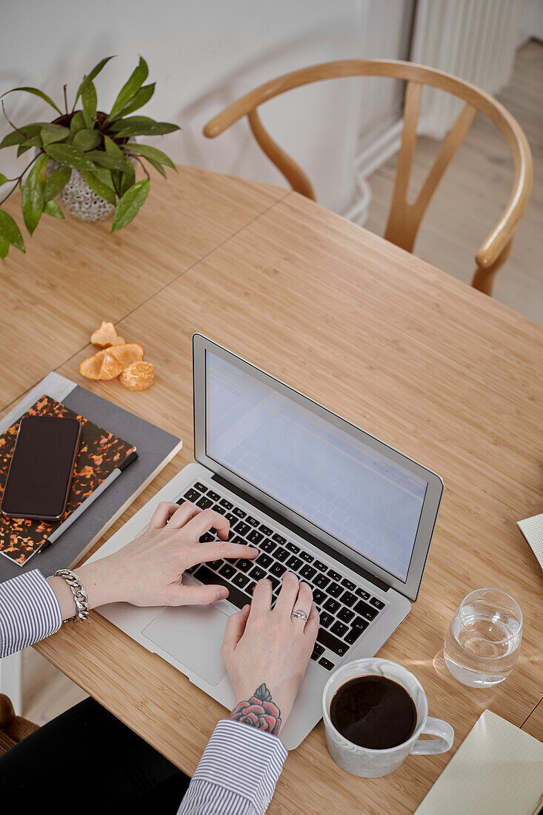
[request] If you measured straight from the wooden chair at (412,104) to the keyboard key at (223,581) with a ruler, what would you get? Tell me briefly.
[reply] Roughly 0.94 meters.
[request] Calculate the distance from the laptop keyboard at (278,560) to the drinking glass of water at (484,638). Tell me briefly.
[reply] Around 0.24 meters.
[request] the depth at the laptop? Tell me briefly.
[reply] 1.34 meters or so.
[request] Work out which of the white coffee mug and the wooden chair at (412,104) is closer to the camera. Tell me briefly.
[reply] The white coffee mug is nearer the lens.
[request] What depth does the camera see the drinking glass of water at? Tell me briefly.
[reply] Roughly 1.25 meters from the viewpoint.
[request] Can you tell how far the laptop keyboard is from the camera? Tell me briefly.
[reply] Depth: 1.31 meters.
